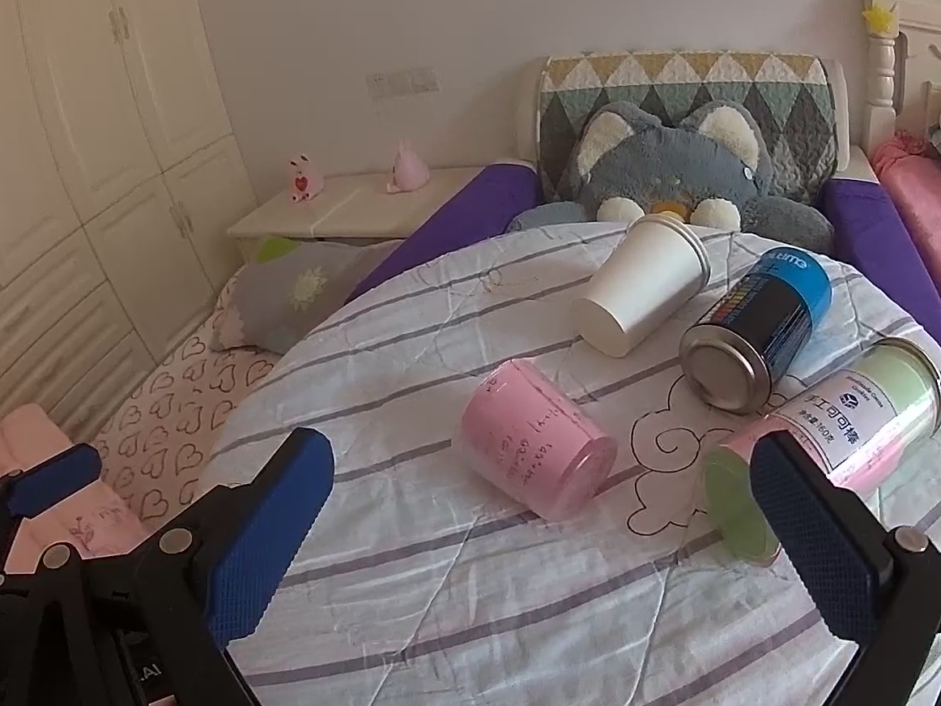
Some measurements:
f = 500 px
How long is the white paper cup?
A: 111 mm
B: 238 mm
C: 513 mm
A

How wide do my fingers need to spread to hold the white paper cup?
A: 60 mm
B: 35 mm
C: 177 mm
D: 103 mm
A

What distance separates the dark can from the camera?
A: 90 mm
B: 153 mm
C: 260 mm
C

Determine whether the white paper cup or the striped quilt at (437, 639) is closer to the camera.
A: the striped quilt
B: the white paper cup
A

